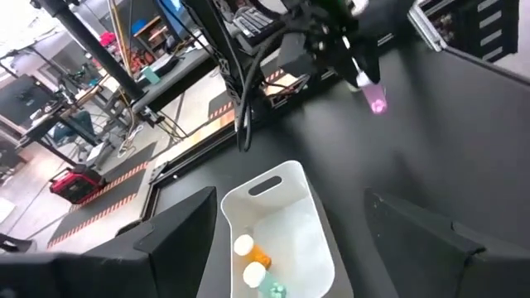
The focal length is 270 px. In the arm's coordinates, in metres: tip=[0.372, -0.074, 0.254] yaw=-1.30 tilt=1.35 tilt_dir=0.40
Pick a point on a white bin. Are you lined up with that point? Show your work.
White bin: pixel (286, 186)
Spot straight below the gripper: below the picture
Error right in the picture ≈ -0.086 m
Error up in the picture ≈ 0.230 m
Picture right, in the arm's axes = (cos(yaw), sin(yaw)) = (cos(-1.30), sin(-1.30)) = (0.267, -0.964)
Picture up, in the arm's axes = (-sin(yaw), cos(yaw)) = (0.964, 0.267)
Move = error right × picture right + error up × picture up = -0.086 × (0.267, -0.964) + 0.230 × (0.964, 0.267) = (0.199, 0.144) m
New position = tip + move = (0.372, -0.074) + (0.199, 0.144) = (0.571, 0.070) m
Distance to move = √(0.199² + 0.144²) = 0.246 m
Lined up (within 0.02 m)? 0.246 ≥ 0.02, so no
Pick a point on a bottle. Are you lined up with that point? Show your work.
Bottle: pixel (378, 105)
Spot straight below the gripper: below the picture
Error right in the picture ≈ 0.085 m
Error up in the picture ≈ 0.274 m
Picture right, in the arm's axes = (cos(yaw), sin(yaw)) = (cos(-1.30), sin(-1.30)) = (0.267, -0.964)
Picture up, in the arm's axes = (-sin(yaw), cos(yaw)) = (0.964, 0.267)
Move = error right × picture right + error up × picture up = 0.085 × (0.267, -0.964) + 0.274 × (0.964, 0.267) = (0.287, -0.009) m
New position = tip + move = (0.372, -0.074) + (0.287, -0.009) = (0.659, -0.083) m
Distance to move = √(0.287² + (-0.009)²) = 0.287 m
Lined up (within 0.02 m)? 0.287 ≥ 0.02, so no
